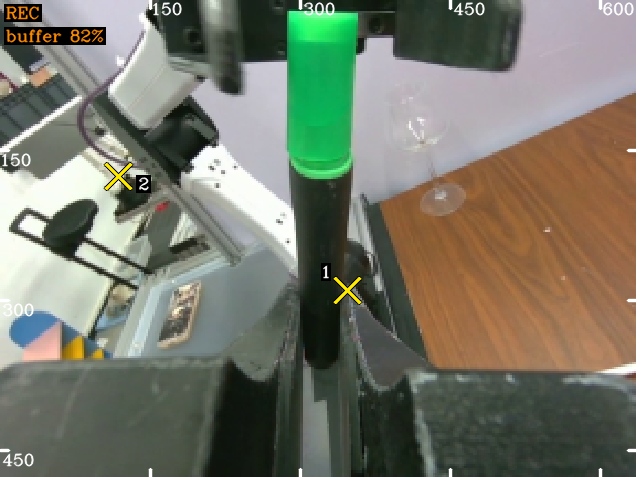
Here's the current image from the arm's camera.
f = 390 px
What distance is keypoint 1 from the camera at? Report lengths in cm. 13.1 centimetres
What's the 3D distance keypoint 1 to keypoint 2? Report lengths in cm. 157.5 centimetres
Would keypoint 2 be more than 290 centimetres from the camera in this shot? nope
